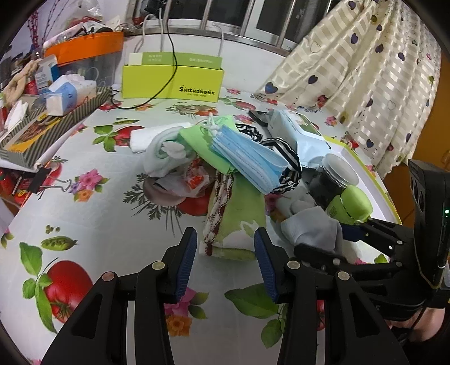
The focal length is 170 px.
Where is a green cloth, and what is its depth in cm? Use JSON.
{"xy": [197, 136], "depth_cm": 19.4}
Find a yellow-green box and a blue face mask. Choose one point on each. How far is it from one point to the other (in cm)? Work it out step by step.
Yellow-green box: pixel (191, 82), depth ≈ 38.1 cm
Blue face mask: pixel (261, 165), depth ≈ 16.1 cm
Difference across the image ≈ 27.8 cm
Depth difference = 38.1 − 16.1 = 22.0 cm
Distance = √(difference across the image² + depth difference²) = √(27.8² + 22.0²) = 35.5 cm
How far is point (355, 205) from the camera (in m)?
0.166
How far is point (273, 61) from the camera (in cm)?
48.4
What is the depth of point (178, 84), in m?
0.379
